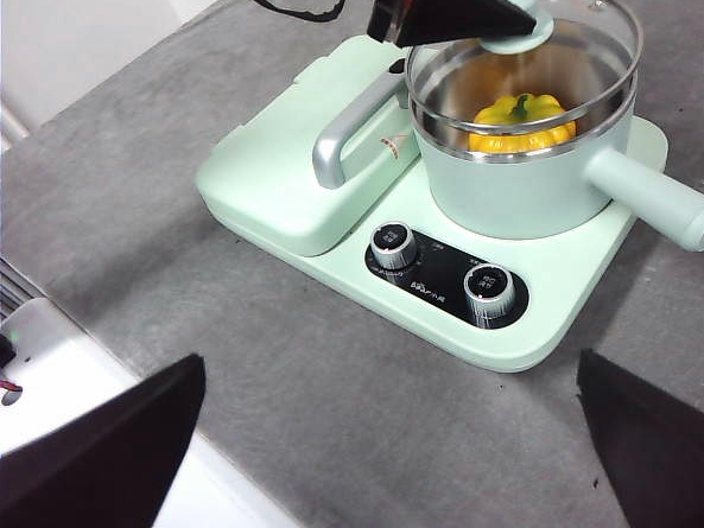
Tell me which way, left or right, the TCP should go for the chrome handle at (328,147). left
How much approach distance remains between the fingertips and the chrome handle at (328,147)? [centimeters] ~31.5 centimeters
